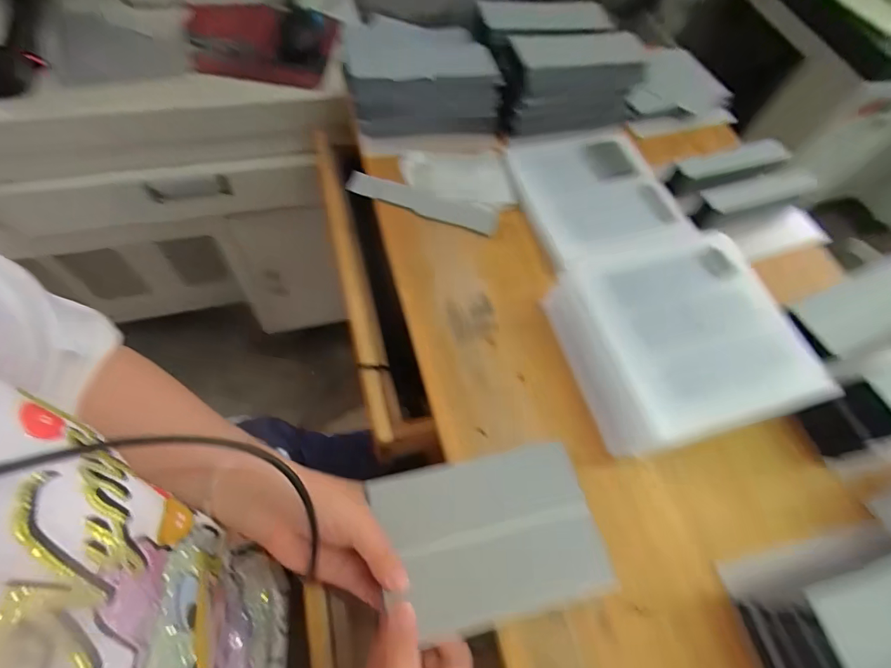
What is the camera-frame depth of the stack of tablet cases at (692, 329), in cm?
37.7
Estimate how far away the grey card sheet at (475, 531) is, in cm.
31.0
